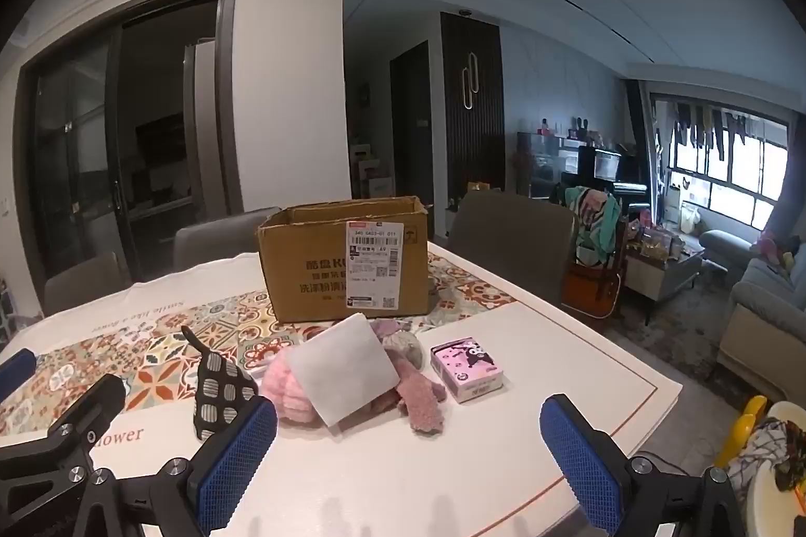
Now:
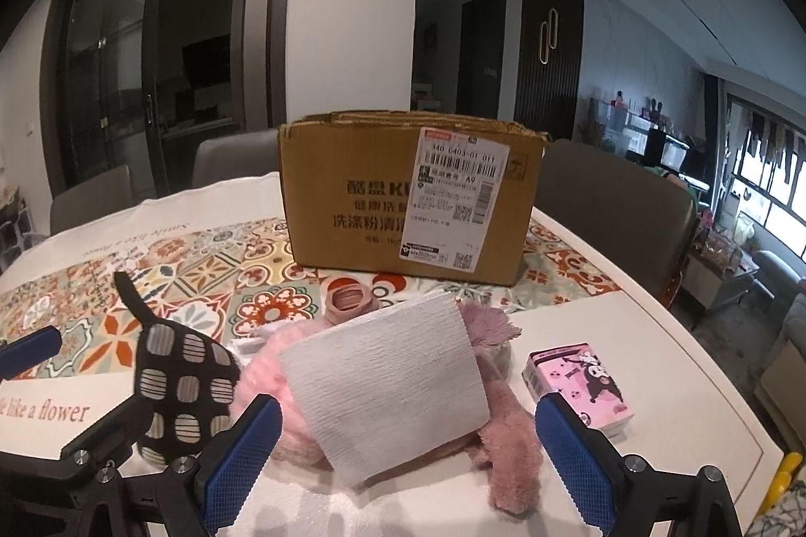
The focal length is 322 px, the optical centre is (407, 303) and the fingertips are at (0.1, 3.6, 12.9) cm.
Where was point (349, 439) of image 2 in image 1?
[325, 395]
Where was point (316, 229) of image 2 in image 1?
[290, 296]
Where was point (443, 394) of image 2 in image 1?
[368, 365]
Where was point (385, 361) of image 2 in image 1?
[335, 351]
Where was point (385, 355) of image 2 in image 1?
[335, 348]
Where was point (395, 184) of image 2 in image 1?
[336, 259]
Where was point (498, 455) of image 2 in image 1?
[407, 398]
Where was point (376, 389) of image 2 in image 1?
[333, 365]
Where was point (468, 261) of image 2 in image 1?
[392, 302]
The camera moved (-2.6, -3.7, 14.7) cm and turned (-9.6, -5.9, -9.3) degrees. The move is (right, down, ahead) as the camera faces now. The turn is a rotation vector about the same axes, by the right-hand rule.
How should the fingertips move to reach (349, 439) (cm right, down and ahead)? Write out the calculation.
Same point in image 1: (325, 395)
Lens distortion: small
With the camera's turn undone = (325, 395) rotated by (9.6, 5.9, 9.3) degrees = (353, 327)
Shift in y = 327 − 439 = -112 px
Pixels from centre = 327 − 303 = 24 px
Depth = (focal length × move down − pixels from centre × move ahead) ÷ shift = (322 × (-3.7) − 24 × 14.7) ÷ (-112) = (-1191.4 − 352.8) ÷ (-112) = -1544.2 ÷ (-112) = 13.8 cm
Right of the camera ≈ -2.7 cm
Down from the camera ≈ 6.3 cm
Offset = (right, down, depth) − fingertips = (-2.7, 6.3, 13.8) − (0.1, 3.6, 12.9) = (-2.8, 2.7, 0.9) cm
If I closed now, would that point be between the fingertips? no
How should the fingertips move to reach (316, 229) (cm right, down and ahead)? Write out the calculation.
Same point in image 1: (290, 296)
Lens distortion: too large to triangulate
Depth ≈ 29.3 cm
Right of the camera ≈ -8.7 cm
Down from the camera ≈ -7.0 cm
Offset = (right, down, depth) − fingertips = (-8.7, -7.0, 29.3) − (0.1, 3.6, 12.9) = (-8.8, -10.6, 16.4) cm
If I closed now, would that point be between the fingertips? no
